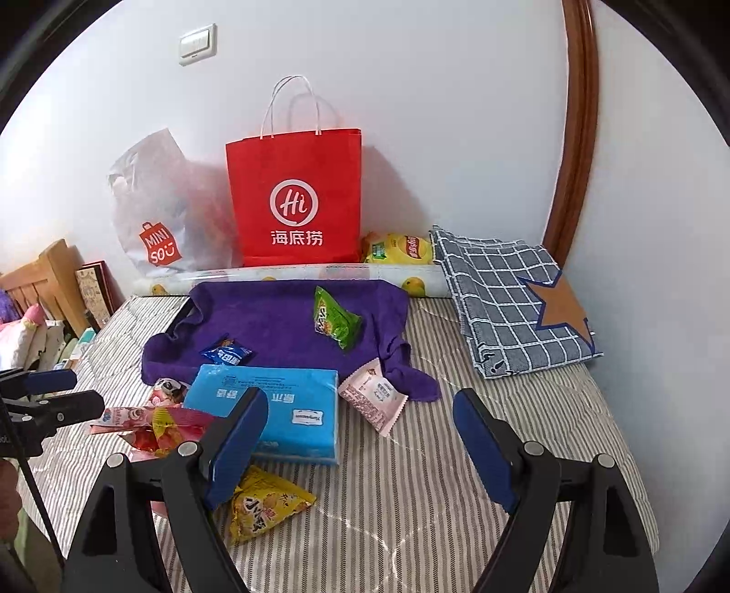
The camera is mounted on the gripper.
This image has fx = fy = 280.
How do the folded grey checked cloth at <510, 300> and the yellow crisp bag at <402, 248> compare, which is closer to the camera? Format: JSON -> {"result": "folded grey checked cloth"}
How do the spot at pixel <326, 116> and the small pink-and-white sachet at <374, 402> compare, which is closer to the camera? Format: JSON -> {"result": "small pink-and-white sachet at <374, 402>"}
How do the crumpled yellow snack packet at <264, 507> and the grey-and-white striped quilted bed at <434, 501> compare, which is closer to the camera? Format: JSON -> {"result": "crumpled yellow snack packet"}
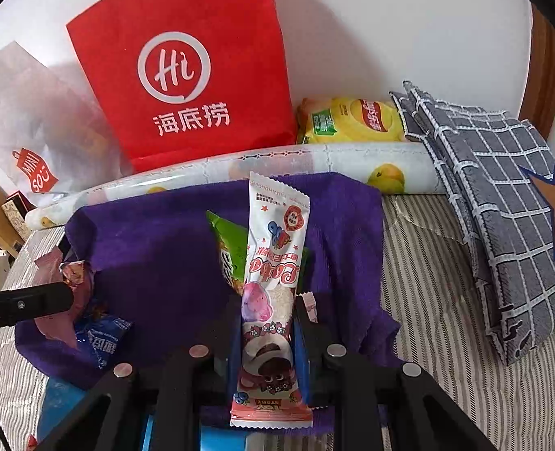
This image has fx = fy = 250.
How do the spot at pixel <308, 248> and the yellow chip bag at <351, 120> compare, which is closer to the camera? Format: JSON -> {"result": "spot at pixel <308, 248>"}
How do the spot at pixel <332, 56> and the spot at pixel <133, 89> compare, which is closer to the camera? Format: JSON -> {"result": "spot at pixel <133, 89>"}
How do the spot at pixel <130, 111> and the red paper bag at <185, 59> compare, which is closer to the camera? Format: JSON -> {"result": "red paper bag at <185, 59>"}
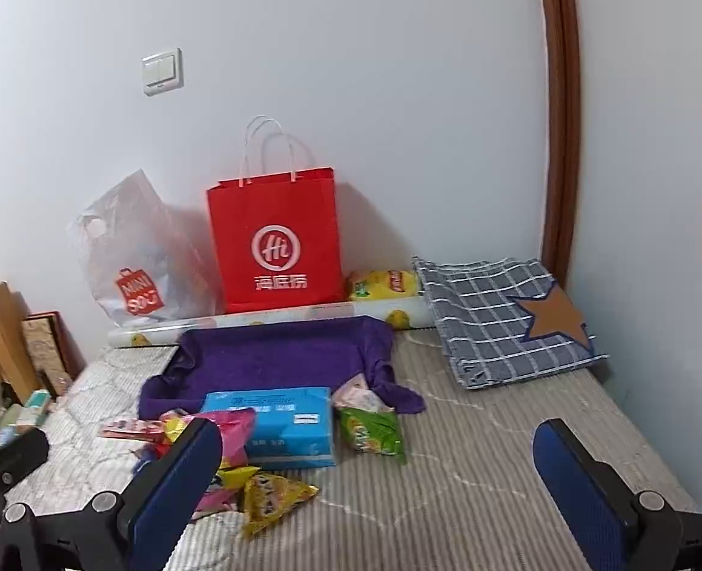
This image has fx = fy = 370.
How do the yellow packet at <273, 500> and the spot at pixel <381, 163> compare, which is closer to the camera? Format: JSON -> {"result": "yellow packet at <273, 500>"}
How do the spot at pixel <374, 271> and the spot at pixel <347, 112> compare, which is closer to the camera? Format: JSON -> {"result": "spot at pixel <347, 112>"}
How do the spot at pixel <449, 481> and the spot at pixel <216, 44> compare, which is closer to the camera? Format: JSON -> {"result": "spot at pixel <449, 481>"}
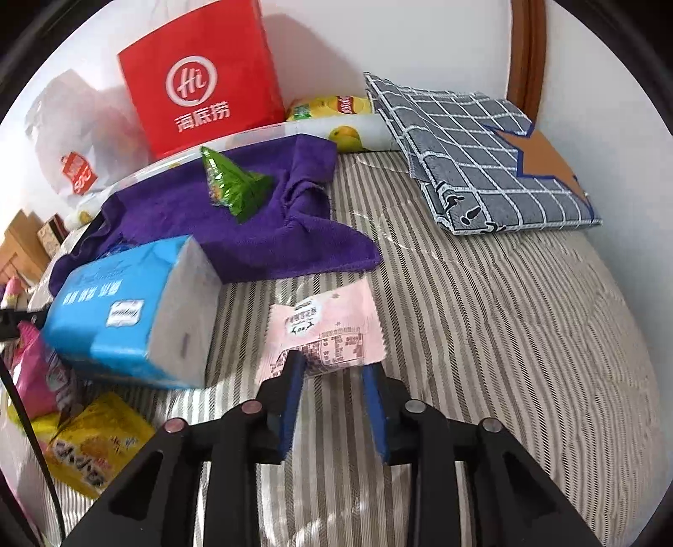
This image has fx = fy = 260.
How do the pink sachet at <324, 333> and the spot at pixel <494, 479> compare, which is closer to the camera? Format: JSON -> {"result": "spot at pixel <494, 479>"}
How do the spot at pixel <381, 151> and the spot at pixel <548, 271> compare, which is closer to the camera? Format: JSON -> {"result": "spot at pixel <548, 271>"}
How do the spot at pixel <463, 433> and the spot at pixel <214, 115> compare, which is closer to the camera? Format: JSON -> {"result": "spot at pixel <463, 433>"}
